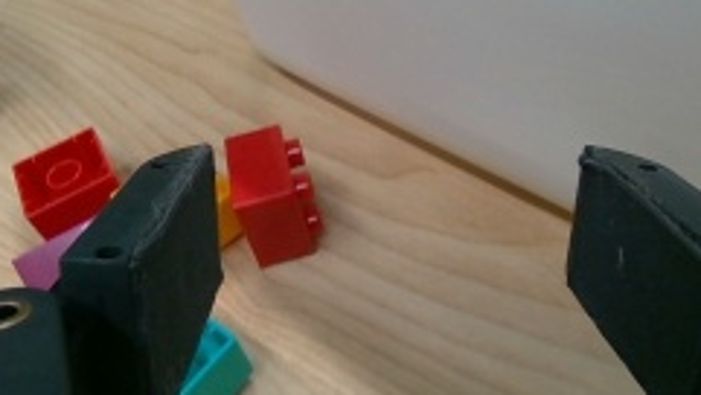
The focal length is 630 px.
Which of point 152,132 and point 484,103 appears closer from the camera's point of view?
point 484,103

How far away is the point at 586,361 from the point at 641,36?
0.284 feet

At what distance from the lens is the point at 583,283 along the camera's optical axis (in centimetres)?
10.1

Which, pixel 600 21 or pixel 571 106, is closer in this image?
pixel 600 21

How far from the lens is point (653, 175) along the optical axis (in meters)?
0.091

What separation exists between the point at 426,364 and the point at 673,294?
105mm

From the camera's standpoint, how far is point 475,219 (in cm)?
20.5

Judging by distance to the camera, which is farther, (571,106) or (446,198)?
(446,198)

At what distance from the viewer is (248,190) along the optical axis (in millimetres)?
187

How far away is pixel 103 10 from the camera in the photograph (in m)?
0.338

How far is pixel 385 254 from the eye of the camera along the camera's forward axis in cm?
20.2

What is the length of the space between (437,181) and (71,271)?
0.524 ft

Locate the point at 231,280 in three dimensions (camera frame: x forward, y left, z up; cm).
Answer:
(20.6, 3.9, -2.7)

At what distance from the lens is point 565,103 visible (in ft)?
0.516

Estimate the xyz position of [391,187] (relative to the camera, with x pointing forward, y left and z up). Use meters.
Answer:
(0.220, -0.014, 0.004)

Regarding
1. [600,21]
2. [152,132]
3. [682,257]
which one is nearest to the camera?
[682,257]

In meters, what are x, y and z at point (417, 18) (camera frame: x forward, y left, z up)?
(0.175, -0.019, 0.050)

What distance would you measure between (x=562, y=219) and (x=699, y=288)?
12.8 centimetres

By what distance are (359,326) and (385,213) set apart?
0.139 feet

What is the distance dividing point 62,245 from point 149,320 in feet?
0.419

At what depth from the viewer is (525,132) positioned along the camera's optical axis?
0.578 ft

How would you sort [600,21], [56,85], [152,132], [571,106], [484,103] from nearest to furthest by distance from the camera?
1. [600,21]
2. [571,106]
3. [484,103]
4. [152,132]
5. [56,85]

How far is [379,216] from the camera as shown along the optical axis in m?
0.213
